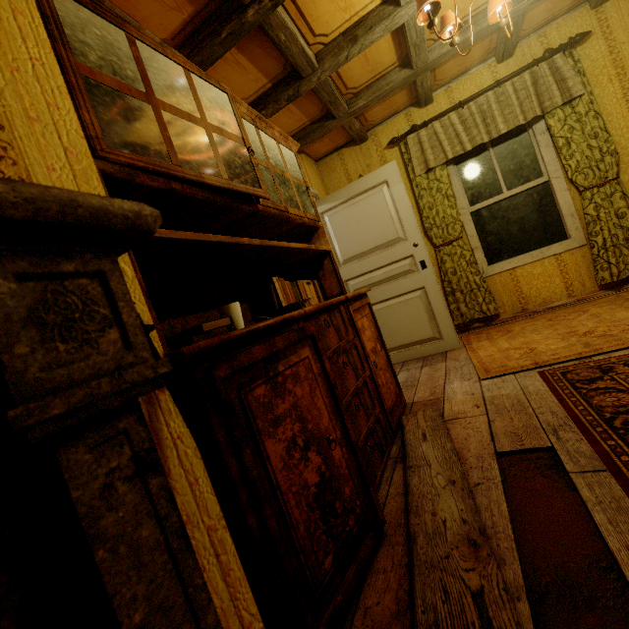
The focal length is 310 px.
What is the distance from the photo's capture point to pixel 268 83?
274 cm

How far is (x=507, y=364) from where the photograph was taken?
2.47 meters

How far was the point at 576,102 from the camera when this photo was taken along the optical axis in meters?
3.21

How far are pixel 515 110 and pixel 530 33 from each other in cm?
83

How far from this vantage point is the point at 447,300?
4.11 m

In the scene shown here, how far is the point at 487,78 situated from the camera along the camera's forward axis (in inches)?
141

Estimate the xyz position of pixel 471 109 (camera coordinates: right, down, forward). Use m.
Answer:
(1.77, -2.31, 3.54)

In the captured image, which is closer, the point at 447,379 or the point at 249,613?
the point at 249,613

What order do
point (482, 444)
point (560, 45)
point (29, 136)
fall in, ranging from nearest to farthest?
point (29, 136) < point (482, 444) < point (560, 45)

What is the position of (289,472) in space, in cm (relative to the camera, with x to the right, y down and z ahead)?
(-8, 48, 96)

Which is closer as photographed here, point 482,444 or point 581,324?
point 482,444

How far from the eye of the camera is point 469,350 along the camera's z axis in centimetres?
318

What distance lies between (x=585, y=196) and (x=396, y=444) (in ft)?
11.3

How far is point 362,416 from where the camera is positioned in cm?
167

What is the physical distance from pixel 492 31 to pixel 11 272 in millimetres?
4429

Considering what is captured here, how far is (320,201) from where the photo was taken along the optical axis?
3682 millimetres

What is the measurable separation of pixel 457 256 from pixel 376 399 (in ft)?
8.85

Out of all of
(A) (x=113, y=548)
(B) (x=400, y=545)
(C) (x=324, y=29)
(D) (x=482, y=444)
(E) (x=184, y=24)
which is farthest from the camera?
(C) (x=324, y=29)

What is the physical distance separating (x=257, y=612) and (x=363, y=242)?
326 centimetres

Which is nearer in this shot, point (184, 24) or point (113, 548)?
point (113, 548)

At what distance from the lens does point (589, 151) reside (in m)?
3.25

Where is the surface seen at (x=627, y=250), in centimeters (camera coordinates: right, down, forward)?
(324, -67, 326)

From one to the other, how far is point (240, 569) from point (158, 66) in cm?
172
